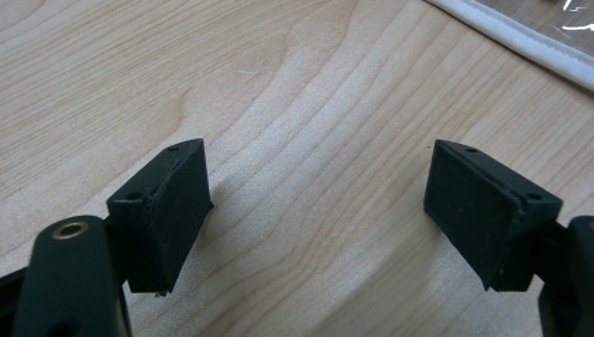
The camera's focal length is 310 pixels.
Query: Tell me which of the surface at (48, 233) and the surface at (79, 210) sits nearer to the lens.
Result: Should be the surface at (48, 233).
